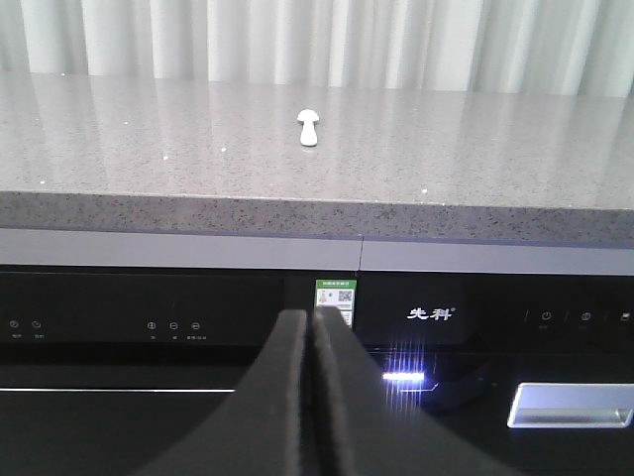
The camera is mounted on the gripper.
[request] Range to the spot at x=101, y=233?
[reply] 512 mm.
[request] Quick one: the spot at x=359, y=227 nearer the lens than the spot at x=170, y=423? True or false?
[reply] True.
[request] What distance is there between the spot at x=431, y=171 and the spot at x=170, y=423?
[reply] 441 mm.
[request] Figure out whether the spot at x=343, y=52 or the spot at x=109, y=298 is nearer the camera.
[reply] The spot at x=109, y=298.
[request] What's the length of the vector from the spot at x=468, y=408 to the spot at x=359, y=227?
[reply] 305 mm.
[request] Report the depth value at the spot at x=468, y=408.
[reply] 637 mm.
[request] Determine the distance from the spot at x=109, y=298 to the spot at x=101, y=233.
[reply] 81 mm.
